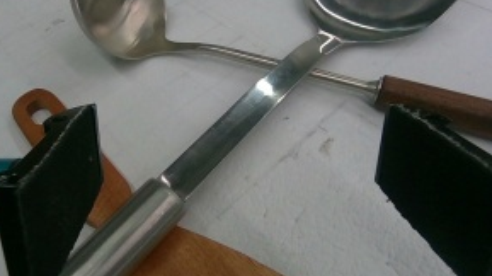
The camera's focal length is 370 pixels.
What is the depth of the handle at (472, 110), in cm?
16.8
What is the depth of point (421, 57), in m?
0.218
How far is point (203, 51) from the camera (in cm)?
22.4
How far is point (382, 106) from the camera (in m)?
0.191
